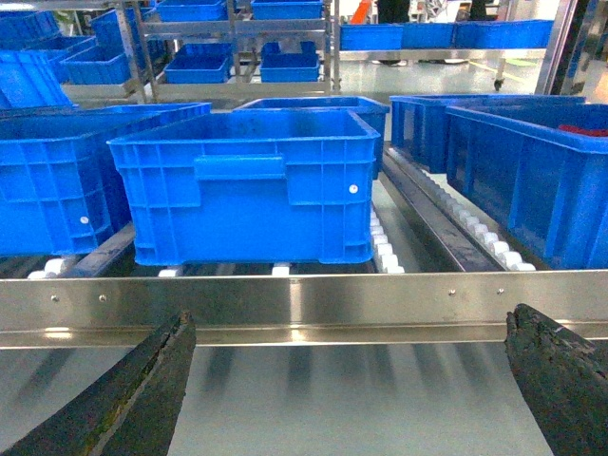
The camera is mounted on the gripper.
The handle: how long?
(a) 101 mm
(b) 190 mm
a

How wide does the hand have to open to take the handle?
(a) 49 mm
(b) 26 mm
b

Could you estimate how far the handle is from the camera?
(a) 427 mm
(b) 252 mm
a

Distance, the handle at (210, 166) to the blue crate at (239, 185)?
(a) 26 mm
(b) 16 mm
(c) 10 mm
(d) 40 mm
d

